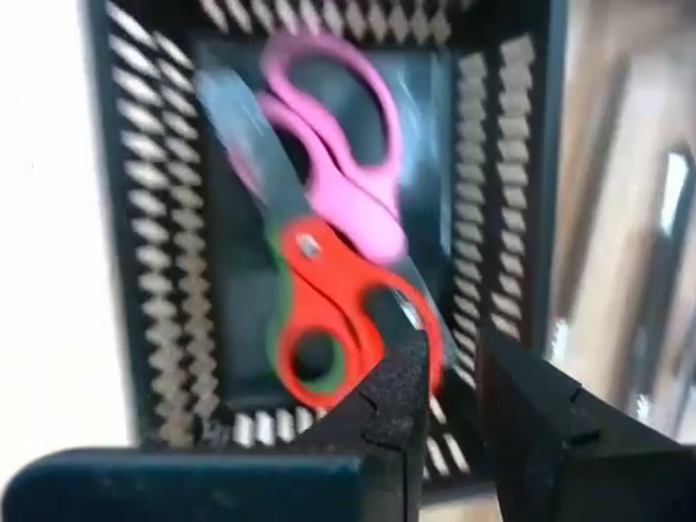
<question>How far am I from the pink plastic-handled scissors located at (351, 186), measured at the fingertips (cm)? Digits only.</question>
<answer>7.0</answer>
<question>With depth held fixed, what translation aligns the gripper with the black tray located at (499, 38) (cm)? Digits only. Use signs: + is left and up.</question>
<answer>-1.6, 7.1</answer>
<question>How far forward, along the gripper's axis, is the black tray located at (499, 38) from the tips of the jaws (cm)? Digits only.</question>
<answer>5.4</answer>
